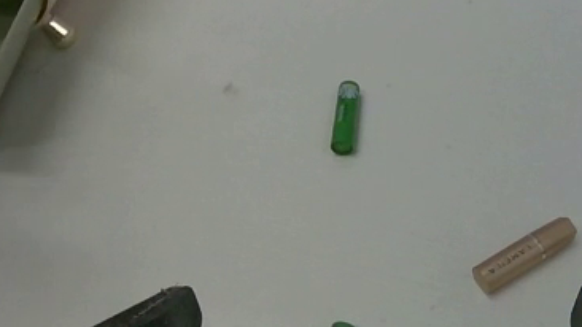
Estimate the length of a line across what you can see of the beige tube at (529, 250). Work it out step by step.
Physical span ≈ 8.2 cm
Opposite edges: (477, 283), (573, 224)
Span in the image = √((573 - 477)² + (283 - 224)²) = 113 px
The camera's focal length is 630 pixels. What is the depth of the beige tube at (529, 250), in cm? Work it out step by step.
Depth = focal length × physical span / span in the image = 630 × 8.2 / 113 = 45.7 cm
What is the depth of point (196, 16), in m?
0.60
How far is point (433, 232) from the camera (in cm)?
46.6
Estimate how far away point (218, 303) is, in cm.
44.6
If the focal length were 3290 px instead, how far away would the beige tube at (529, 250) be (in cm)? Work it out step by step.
Depth = focal length × physical span / span in the image = 3290 × 8.2 / 113 = 238.7 cm
